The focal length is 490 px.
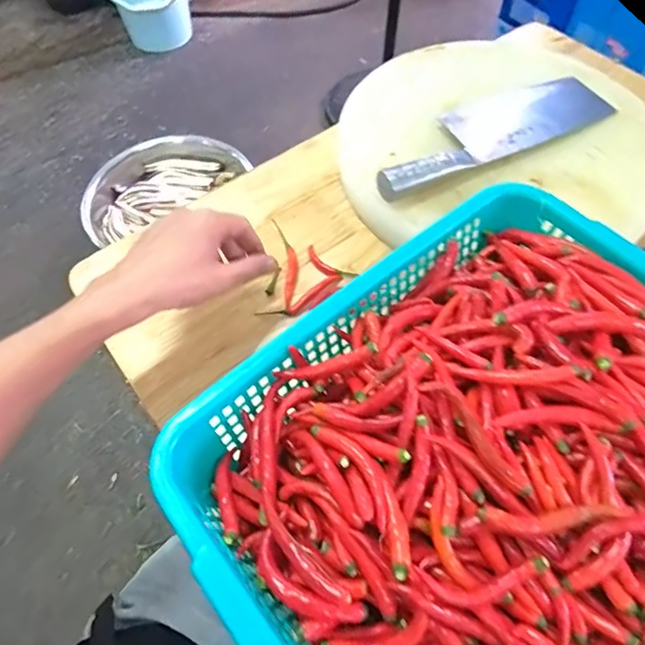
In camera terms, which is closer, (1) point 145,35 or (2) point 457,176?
(2) point 457,176

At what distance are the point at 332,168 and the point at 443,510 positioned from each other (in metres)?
0.428

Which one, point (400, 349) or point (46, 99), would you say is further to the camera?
point (46, 99)

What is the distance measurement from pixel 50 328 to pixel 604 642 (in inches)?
16.07

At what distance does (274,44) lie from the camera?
198.3 cm

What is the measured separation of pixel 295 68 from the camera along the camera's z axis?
6.355ft

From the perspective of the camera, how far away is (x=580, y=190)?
53.3 centimetres

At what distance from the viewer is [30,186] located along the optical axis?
1.609 meters

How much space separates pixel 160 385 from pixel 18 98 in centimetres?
193.3

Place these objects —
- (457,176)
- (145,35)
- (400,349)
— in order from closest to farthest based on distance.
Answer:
1. (400,349)
2. (457,176)
3. (145,35)

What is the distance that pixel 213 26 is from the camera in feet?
6.734

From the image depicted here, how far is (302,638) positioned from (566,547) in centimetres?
15.8

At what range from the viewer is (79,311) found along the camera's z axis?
1.162 ft

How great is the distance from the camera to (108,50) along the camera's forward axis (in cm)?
198.9

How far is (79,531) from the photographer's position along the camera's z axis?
1102 mm

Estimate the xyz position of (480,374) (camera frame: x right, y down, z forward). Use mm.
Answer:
(103, 34, 318)

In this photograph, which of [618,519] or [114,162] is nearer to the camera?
[618,519]

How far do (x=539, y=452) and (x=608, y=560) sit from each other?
6.6cm

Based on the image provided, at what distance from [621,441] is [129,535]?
3.538 ft

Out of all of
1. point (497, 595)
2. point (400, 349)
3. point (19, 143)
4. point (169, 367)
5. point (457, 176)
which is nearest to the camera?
point (497, 595)

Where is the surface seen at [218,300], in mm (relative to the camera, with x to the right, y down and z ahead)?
(-106, -23, 497)

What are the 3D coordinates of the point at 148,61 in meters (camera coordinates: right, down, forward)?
(-0.686, -1.033, 1.919)

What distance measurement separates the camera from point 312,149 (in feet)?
1.990
